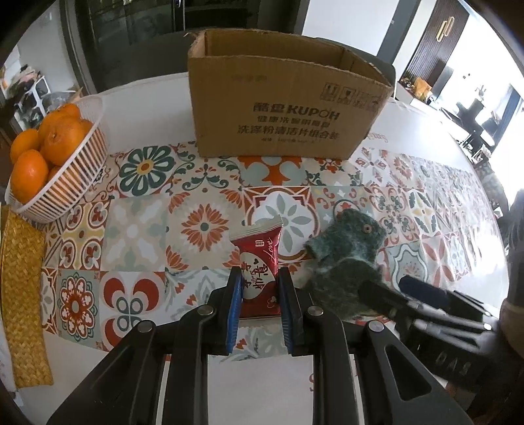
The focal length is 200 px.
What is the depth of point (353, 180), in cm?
28.1
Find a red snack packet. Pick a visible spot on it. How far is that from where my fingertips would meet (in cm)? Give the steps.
Where the fingertips would meet: pixel (259, 274), depth ≈ 13.1 cm
Red snack packet: pixel (257, 241), depth ≈ 11.5 cm
Forward = object depth - fingertip depth = 11.5 - 13.1 = -1.6 cm
Right of the fingertips ≈ -0.1 cm
Down from the fingertips ≈ -2.4 cm
Straight-line distance = √(forward² + right² + down²) = √((-1.6)² + (-0.1)² + (-2.4)²) = 2.9 cm
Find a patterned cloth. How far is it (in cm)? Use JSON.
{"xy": [144, 247], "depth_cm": 20.5}
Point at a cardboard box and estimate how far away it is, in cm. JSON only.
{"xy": [268, 93], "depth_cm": 17.6}
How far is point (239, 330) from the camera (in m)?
0.182
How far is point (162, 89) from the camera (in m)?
0.346
